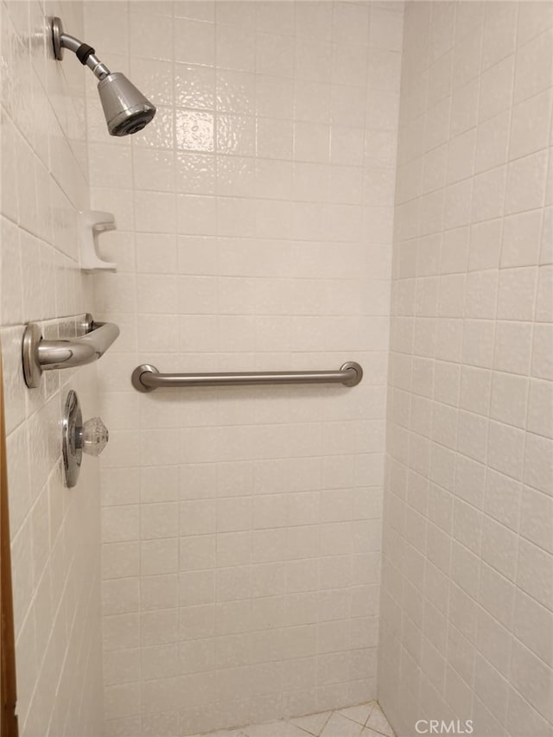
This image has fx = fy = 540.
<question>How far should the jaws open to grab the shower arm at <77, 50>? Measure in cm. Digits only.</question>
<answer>5.5</answer>
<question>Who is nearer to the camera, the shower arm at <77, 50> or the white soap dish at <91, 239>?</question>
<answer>shower arm</answer>
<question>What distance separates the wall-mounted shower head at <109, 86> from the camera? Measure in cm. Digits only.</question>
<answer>99.6</answer>
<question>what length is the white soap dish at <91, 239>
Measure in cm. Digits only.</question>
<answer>15.4</answer>
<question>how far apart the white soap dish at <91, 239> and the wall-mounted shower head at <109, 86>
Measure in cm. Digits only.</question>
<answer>46.1</answer>
